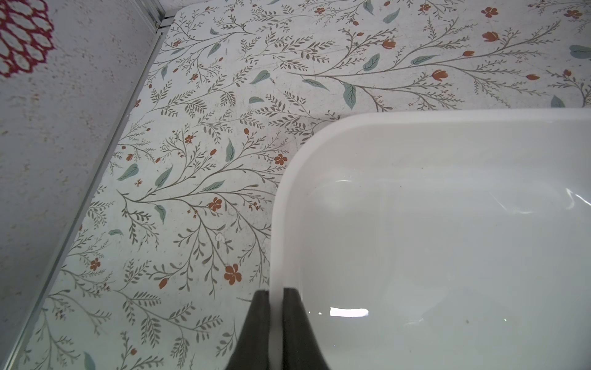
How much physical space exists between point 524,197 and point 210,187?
0.286m

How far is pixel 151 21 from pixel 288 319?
611 millimetres

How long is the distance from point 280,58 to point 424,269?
0.303m

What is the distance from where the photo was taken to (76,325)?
228mm

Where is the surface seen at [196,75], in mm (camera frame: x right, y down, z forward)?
(-147, -167, 342)

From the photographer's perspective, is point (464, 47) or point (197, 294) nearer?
point (197, 294)

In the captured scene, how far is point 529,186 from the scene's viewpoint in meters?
0.148

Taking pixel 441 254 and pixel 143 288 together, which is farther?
pixel 143 288

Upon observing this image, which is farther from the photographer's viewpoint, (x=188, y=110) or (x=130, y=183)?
(x=188, y=110)

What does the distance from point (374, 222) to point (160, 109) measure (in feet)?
1.135

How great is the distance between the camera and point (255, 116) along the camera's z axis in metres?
0.281

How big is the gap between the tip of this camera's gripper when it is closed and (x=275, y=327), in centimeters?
2.5

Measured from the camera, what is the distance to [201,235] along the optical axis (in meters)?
0.236

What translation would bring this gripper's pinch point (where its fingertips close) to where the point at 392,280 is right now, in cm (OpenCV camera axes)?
(7.6, 1.4, 5.1)

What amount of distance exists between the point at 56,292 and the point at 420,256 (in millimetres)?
397

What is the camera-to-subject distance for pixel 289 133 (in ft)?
0.846

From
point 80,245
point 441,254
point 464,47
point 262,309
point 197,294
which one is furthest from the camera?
point 80,245

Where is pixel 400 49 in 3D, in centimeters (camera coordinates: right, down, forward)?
(14.7, -16.1, 26.4)

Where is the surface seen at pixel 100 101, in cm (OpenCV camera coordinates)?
(-32.9, -13.6, 36.7)

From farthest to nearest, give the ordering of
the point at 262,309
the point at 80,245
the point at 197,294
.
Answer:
the point at 80,245
the point at 197,294
the point at 262,309

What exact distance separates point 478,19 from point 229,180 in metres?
0.356

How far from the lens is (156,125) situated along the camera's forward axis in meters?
0.319

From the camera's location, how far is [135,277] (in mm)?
235

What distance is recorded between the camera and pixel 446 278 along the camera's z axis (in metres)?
0.143

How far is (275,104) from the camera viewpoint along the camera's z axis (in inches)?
11.02

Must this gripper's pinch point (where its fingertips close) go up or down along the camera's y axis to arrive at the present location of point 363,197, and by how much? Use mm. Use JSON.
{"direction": "up", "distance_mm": 40}

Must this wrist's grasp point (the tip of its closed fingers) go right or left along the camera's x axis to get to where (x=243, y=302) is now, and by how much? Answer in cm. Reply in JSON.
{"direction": "left", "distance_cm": 4.0}
